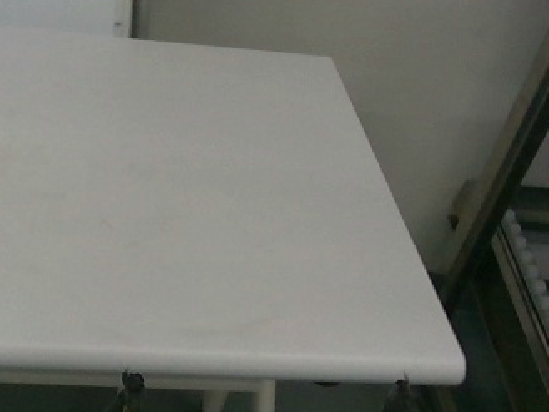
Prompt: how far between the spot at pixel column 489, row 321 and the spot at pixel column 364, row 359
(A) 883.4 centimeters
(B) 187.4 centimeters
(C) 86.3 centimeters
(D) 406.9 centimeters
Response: (C)

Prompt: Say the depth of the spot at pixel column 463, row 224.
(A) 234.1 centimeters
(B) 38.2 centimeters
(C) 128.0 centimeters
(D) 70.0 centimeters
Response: (C)

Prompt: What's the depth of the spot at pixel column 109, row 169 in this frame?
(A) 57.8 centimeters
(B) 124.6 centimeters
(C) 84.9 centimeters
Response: (A)

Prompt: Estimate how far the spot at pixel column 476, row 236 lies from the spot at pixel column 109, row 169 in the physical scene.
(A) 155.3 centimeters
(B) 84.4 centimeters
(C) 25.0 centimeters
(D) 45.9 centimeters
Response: (B)

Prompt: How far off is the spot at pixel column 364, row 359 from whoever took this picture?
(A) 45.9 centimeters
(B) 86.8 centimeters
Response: (A)

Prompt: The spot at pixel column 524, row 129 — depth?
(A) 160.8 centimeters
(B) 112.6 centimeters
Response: (B)

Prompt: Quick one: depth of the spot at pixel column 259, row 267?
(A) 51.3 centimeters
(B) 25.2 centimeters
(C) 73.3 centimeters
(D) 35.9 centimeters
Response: (A)

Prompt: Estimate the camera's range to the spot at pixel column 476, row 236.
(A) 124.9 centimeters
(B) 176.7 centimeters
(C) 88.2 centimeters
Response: (A)

